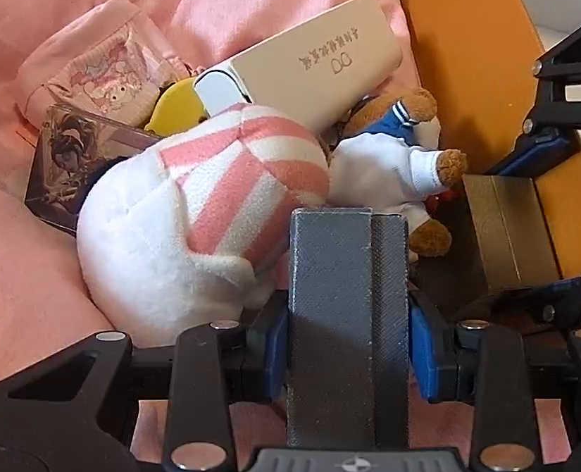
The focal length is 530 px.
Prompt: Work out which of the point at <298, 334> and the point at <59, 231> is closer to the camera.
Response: the point at <298, 334>

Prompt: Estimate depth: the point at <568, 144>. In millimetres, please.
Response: 210 mm

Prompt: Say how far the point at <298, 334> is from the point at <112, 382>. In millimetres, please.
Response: 56 mm

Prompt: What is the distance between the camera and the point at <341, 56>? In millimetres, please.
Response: 275 mm

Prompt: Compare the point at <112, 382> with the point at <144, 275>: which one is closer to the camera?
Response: the point at <112, 382>

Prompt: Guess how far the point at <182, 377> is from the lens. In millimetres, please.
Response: 86 mm

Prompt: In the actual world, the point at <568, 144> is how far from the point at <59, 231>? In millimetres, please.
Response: 235 mm

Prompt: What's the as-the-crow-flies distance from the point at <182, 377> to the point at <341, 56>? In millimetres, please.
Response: 229 mm

